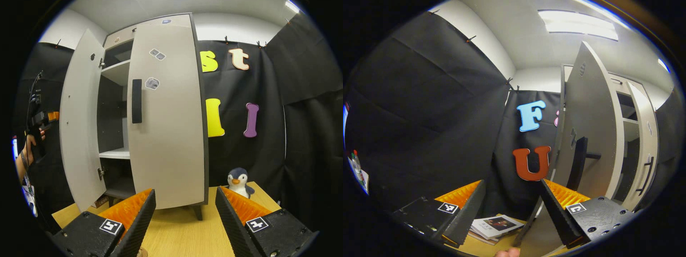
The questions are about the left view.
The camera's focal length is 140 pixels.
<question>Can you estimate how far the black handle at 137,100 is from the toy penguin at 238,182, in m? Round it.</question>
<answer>about 0.52 metres</answer>
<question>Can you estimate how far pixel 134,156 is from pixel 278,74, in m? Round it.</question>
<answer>about 1.30 metres</answer>
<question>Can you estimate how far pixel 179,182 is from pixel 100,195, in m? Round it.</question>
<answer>about 0.49 metres</answer>
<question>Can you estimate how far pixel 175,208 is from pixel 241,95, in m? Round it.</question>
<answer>about 0.95 metres</answer>
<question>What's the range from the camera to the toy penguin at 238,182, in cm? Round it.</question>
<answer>about 47 centimetres</answer>
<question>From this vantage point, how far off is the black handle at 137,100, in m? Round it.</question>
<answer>about 0.39 metres</answer>
